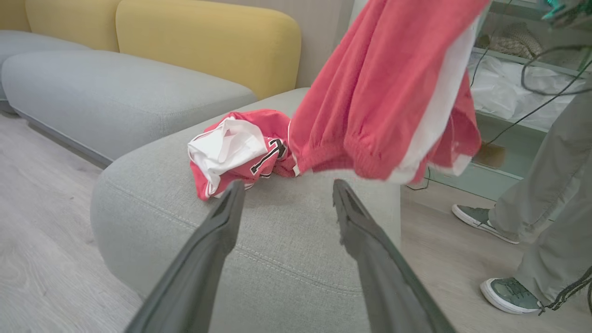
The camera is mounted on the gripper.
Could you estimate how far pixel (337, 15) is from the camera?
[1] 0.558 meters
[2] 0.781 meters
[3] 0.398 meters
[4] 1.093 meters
4
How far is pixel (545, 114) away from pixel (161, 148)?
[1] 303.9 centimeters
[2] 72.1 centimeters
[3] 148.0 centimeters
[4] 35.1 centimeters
3
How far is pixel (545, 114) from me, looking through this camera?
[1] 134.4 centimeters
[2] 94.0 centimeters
2
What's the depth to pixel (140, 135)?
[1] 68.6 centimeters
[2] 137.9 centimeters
1
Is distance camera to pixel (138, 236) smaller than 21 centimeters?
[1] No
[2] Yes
1
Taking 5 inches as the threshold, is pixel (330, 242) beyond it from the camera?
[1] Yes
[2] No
1
